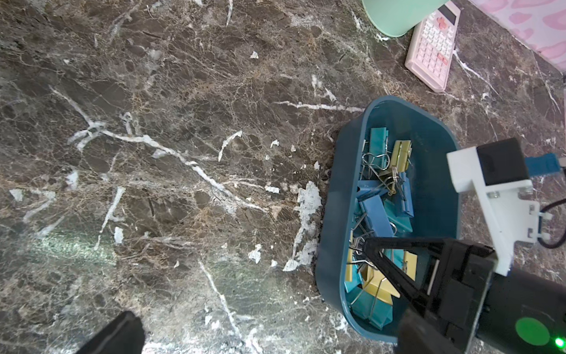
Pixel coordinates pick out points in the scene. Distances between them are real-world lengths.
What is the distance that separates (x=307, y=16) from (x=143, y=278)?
35.1 centimetres

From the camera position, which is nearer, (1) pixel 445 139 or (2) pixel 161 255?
(2) pixel 161 255

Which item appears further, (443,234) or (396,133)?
(396,133)

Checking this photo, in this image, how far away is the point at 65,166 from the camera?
0.729 ft

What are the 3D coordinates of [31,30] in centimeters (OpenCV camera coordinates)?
(-22.4, -12.2, 22.1)

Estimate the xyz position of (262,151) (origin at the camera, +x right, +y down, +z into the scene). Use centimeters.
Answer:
(-2.5, -2.8, 30.6)

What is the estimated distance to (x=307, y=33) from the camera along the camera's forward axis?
35.5 cm

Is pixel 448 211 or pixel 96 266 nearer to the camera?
pixel 96 266

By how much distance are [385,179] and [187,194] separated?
0.804ft

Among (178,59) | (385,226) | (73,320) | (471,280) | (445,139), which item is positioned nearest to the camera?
(471,280)

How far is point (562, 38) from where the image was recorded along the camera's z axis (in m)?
0.629

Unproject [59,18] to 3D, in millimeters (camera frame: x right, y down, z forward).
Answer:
(-207, -137, 232)

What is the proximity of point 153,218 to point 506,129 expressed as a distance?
0.634 meters

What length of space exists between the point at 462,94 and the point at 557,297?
39.7cm

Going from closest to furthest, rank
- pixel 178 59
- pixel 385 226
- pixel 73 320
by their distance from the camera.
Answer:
pixel 73 320, pixel 178 59, pixel 385 226

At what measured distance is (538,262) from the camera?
0.532 m

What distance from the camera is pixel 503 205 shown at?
0.206 metres

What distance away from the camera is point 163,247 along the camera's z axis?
0.818 ft

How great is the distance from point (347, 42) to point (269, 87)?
147 mm

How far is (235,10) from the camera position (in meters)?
0.312

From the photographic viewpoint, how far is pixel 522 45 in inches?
23.72

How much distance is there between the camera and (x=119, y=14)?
25.5cm
